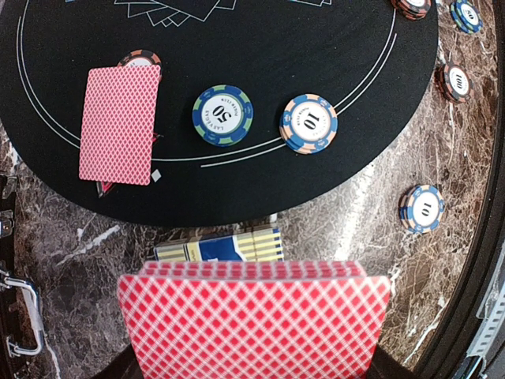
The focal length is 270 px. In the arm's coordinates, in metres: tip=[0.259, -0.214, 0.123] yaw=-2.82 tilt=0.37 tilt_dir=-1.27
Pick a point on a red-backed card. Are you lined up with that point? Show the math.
Red-backed card: pixel (121, 94)
Going straight down, the gripper lands at: (250, 262)
Gap right in the image ≈ -0.092 m
Gap up in the image ≈ 0.122 m
Image right, in the arm's axes = (cos(yaw), sin(yaw)) = (cos(-2.82), sin(-2.82)) = (-0.949, -0.316)
Image up, in the arm's axes = (-sin(yaw), cos(yaw)) = (0.316, -0.949)
Move = gap right × image right + gap up × image up = -0.092 × (-0.949, -0.316) + 0.122 × (0.316, -0.949) = (0.126, -0.087) m
New position = tip + move = (0.259, -0.214) + (0.126, -0.087) = (0.385, -0.301) m
Length of the move = √(0.126² + (-0.087)²) = 0.153 m
Lined up (within 0.02 m)? 0.153 ≥ 0.02, so no
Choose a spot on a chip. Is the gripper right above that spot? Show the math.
Chip: pixel (223, 112)
Going straight down, the gripper lands at: (250, 262)
Gap right in the image ≈ -0.015 m
Gap up in the image ≈ 0.101 m
Image right, in the arm's axes = (cos(yaw), sin(yaw)) = (cos(-2.82), sin(-2.82)) = (-0.949, -0.316)
Image up, in the arm's axes = (-sin(yaw), cos(yaw)) = (0.316, -0.949)
Move = gap right × image right + gap up × image up = -0.015 × (-0.949, -0.316) + 0.101 × (0.316, -0.949) = (0.046, -0.091) m
New position = tip + move = (0.259, -0.214) + (0.046, -0.091) = (0.305, -0.305) m
Length of the move = √(0.046² + (-0.091)²) = 0.102 m
Lined up (within 0.02 m)? 0.102 ≥ 0.02, so no
